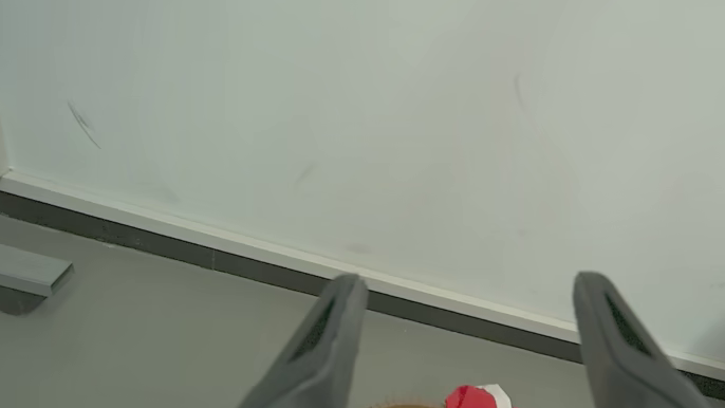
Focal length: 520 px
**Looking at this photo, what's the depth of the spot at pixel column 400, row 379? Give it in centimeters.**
About 67.8 cm.

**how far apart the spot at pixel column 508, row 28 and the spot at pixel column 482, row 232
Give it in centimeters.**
About 25.8 cm.

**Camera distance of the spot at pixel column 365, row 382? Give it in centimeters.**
About 66.5 cm.

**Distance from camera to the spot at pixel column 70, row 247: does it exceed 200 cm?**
No.

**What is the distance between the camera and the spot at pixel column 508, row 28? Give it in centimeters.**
About 52.6 cm.

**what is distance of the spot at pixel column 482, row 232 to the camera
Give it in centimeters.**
About 66.5 cm.

